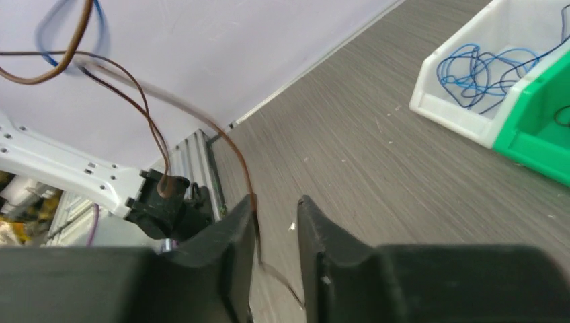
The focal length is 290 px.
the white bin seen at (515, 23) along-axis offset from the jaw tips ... 30 cm
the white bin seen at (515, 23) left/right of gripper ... Right
